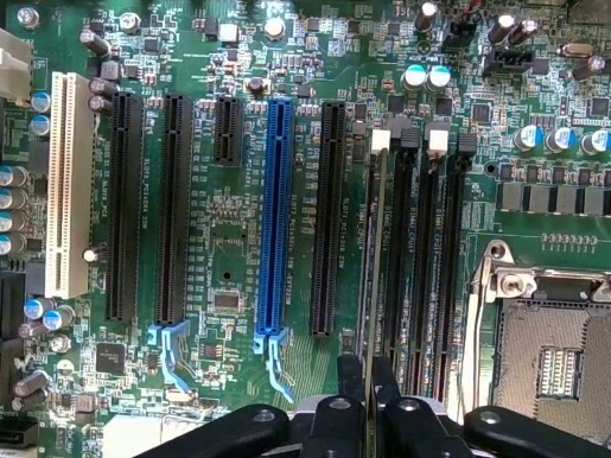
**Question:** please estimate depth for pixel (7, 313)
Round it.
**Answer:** About 7 inches.

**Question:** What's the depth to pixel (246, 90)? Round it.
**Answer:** About 7 inches.

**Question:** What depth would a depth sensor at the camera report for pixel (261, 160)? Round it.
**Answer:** About 7 inches.

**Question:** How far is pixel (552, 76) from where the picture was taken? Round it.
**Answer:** About 7 inches.

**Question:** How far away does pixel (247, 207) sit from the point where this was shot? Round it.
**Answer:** About 7 inches.

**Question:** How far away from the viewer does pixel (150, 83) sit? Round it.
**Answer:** About 8 inches.

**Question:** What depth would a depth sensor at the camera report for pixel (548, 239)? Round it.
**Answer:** About 7 inches.

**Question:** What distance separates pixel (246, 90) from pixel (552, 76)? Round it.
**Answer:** About 5 inches.

